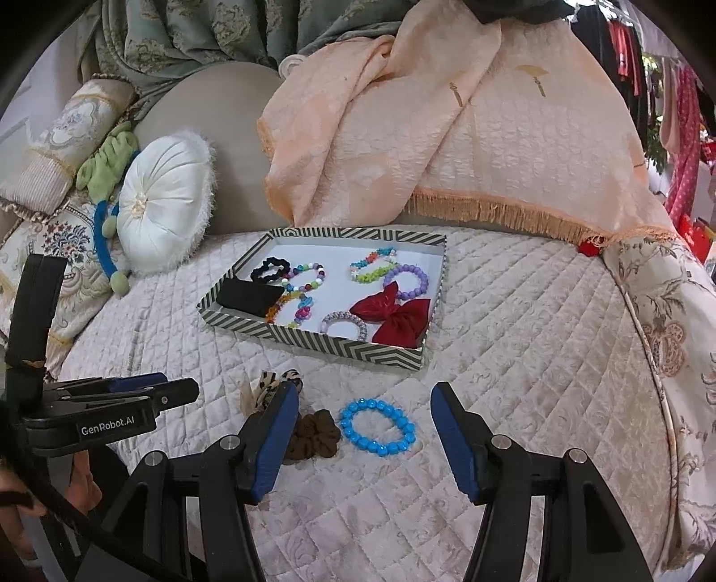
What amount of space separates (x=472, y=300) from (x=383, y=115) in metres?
0.36

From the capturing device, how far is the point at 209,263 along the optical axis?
21.08 inches

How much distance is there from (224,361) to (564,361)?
417mm

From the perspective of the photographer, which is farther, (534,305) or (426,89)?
(426,89)

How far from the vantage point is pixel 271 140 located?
0.48 m

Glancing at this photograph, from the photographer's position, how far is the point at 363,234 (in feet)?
1.46

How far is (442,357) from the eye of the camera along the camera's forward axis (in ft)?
0.95

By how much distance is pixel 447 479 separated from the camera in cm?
19.4

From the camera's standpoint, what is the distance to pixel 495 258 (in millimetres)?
399

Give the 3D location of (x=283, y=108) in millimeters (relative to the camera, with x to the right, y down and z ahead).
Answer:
(-163, -445, 445)

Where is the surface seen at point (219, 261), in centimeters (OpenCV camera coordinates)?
(-30.5, -12.4, 53.5)

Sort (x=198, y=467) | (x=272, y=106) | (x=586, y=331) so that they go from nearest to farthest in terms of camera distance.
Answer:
1. (x=198, y=467)
2. (x=586, y=331)
3. (x=272, y=106)

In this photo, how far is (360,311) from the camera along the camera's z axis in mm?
335

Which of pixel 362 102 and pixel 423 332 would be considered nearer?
pixel 423 332

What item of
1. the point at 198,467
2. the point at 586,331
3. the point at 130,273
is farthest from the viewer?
the point at 130,273

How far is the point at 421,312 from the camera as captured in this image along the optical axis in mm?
296

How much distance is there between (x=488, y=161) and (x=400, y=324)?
33.3 cm

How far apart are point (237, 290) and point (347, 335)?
0.19m

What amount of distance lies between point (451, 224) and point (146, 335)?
607 mm

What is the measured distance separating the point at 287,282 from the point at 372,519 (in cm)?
34.2

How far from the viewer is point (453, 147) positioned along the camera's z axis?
1.249 feet

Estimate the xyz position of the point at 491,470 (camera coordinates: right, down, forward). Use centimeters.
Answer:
(3.8, 4.4, 6.5)

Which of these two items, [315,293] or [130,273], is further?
[130,273]
